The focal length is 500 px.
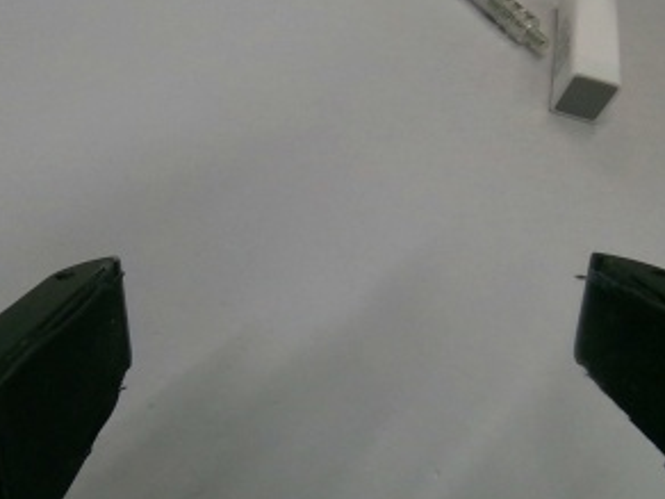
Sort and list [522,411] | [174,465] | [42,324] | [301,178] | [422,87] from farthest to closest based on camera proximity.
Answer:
[422,87], [301,178], [522,411], [174,465], [42,324]

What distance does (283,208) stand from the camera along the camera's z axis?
161 mm

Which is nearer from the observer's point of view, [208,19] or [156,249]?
[156,249]

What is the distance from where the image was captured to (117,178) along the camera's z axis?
0.159 metres

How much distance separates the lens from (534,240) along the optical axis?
6.64 inches

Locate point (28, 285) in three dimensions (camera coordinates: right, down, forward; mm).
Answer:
(-86, 10, 133)

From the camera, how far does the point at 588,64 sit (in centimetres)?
19.6

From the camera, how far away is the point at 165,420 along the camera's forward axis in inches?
4.71

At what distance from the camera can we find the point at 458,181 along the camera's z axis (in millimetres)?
179

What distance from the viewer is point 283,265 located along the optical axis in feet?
0.490

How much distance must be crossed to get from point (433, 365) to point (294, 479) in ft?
0.158

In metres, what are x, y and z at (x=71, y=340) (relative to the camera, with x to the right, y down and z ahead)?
(-0.038, 0.013, 0.070)

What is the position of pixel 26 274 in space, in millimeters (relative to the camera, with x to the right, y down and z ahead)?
(-88, 7, 135)

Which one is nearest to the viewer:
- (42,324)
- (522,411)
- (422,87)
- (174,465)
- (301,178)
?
(42,324)

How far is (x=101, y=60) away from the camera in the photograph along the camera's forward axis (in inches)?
7.46

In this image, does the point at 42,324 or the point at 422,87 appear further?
the point at 422,87

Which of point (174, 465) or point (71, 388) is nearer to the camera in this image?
point (71, 388)

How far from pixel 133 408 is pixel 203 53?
0.145 metres

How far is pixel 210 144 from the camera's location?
17.2cm

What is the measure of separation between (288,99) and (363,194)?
0.176 ft

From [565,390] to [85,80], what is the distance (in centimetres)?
19.4

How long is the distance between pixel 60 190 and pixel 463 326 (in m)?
0.132
